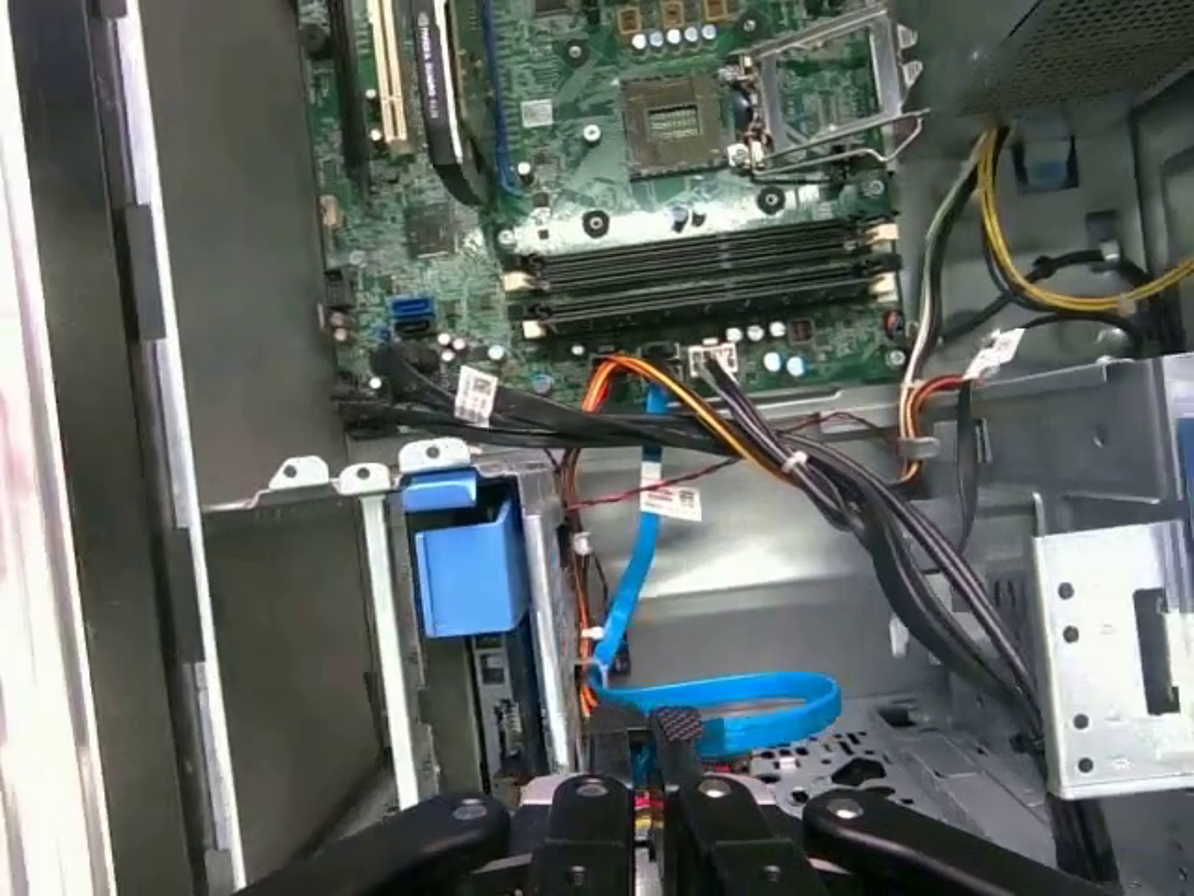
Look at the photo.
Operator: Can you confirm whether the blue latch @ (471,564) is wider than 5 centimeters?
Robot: No
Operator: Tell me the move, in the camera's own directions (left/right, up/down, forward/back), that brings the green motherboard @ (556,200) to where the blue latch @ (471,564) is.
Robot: Left: 1.4 centimeters, then down: 13.6 centimeters, then back: 13.9 centimeters
